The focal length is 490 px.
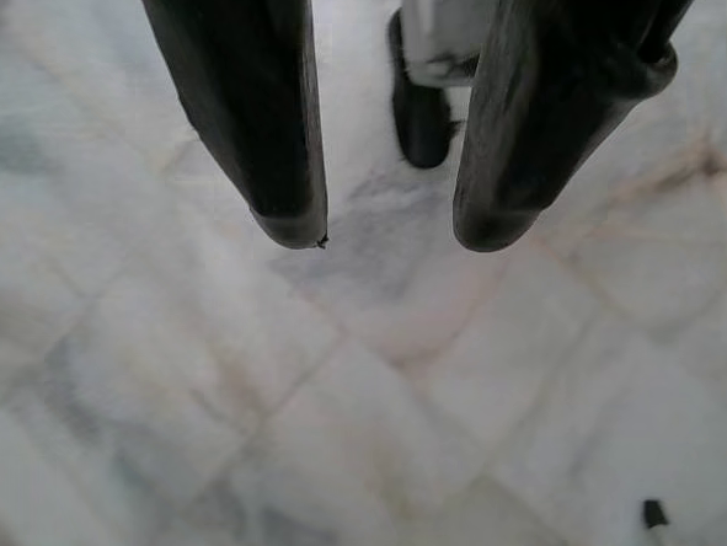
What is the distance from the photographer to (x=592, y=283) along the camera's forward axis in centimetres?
61.8

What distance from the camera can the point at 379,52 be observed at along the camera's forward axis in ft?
1.953

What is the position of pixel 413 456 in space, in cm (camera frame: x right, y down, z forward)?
(6.7, 24.3, 63.7)

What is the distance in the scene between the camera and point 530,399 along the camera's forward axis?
630 millimetres

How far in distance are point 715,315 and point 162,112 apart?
0.747 m

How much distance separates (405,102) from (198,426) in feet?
1.594

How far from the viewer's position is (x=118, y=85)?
0.595 m

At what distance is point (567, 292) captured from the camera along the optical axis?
618mm

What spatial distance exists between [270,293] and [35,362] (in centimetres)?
32.4

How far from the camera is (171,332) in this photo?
2.057 ft

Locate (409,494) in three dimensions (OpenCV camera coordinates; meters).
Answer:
(0.061, 0.297, 0.643)

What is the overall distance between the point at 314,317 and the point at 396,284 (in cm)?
11.2

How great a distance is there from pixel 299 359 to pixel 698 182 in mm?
553

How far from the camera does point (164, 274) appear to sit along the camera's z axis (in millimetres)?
621

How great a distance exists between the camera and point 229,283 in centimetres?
62.0

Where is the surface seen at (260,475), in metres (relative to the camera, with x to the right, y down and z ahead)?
(-0.138, 0.270, 0.646)

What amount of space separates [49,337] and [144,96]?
0.330 meters

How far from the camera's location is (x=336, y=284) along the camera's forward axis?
616 millimetres
